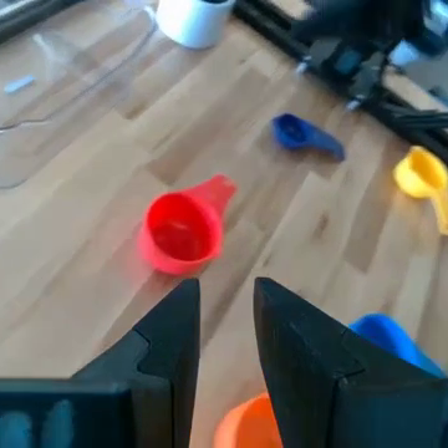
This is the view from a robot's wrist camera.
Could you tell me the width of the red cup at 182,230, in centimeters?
About 7.9 centimeters across.
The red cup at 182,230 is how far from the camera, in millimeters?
Roughly 445 millimeters.
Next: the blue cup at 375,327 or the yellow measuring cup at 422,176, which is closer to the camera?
The blue cup sits closer.
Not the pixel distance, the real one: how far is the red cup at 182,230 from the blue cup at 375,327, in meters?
Somewhere around 0.235 meters.
